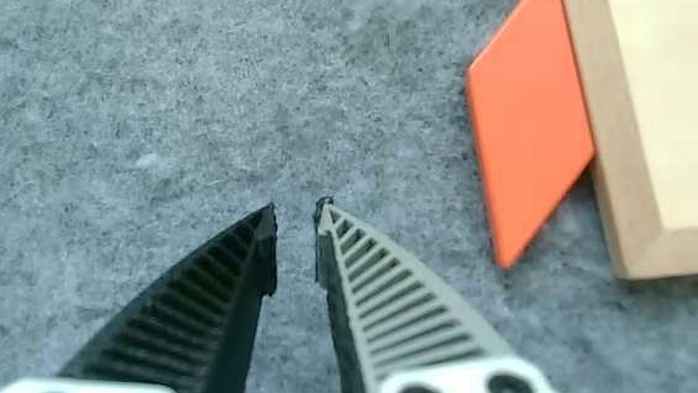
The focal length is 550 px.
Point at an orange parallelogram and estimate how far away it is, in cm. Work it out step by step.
Pixel: (528, 110)
Opposite edges: (473, 127), (585, 107)
Apparent span = √((585 - 473)² + (127 - 107)²) = 114 px
Actual span ≈ 2.6 cm
Depth = focal length × actual span / apparent span = 550 × 2.6 / 114 = 12.5 cm
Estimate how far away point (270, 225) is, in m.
0.124
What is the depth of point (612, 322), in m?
0.129
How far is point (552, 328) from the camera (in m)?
0.131
